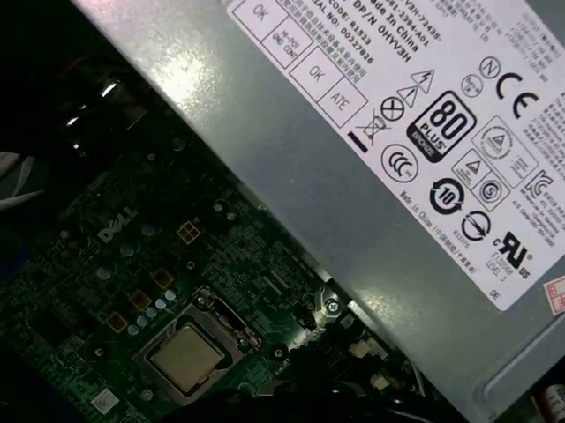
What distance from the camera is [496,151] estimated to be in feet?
0.218

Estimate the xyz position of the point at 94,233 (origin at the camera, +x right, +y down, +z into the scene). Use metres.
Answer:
(-0.109, 0.010, 0.201)

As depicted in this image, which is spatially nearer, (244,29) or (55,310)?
(244,29)

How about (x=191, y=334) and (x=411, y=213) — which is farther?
(x=191, y=334)

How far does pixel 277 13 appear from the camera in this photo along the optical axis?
6.2 centimetres

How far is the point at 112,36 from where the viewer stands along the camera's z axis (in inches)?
2.41

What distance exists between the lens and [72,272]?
20.2 centimetres

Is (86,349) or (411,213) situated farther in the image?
(86,349)

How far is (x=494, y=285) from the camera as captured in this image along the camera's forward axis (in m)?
0.068

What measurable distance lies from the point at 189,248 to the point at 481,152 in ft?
0.558

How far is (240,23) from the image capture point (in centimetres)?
6.2

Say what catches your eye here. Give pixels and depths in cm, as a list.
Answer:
- grey power supply [309, 203]: 6.5 cm
- cpu [187, 357]: 20.3 cm
- board [116, 225]: 20.1 cm

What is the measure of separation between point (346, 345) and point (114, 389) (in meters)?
0.142

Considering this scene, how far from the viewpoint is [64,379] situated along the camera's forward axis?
205 mm

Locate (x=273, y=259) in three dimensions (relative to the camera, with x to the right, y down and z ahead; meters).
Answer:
(-0.006, 0.026, 0.209)

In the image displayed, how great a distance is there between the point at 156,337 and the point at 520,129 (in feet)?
0.663

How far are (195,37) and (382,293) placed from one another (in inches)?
2.31

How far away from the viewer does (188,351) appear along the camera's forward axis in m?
0.203
